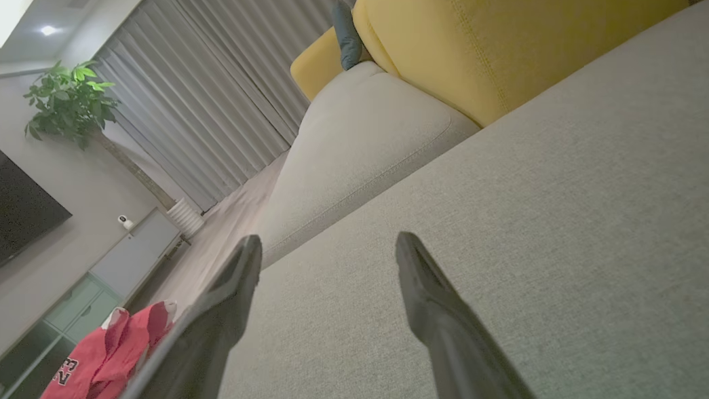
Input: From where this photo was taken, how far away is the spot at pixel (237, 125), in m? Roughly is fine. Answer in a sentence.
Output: The spot at pixel (237, 125) sits about 3.9 metres away.
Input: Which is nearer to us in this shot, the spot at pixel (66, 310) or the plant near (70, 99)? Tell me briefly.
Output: The spot at pixel (66, 310), I think.
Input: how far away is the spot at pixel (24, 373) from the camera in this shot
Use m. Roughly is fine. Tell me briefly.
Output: 1.6 metres.
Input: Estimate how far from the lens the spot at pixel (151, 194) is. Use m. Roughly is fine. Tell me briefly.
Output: Approximately 3.6 metres.
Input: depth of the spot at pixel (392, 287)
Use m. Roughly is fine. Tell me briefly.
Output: Close to 0.3 metres.
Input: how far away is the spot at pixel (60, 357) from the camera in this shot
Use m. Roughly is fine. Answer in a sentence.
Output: The camera is 1.8 metres from the spot at pixel (60, 357).
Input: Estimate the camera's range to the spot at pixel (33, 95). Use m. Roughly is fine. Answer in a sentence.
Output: Its depth is about 2.7 metres.
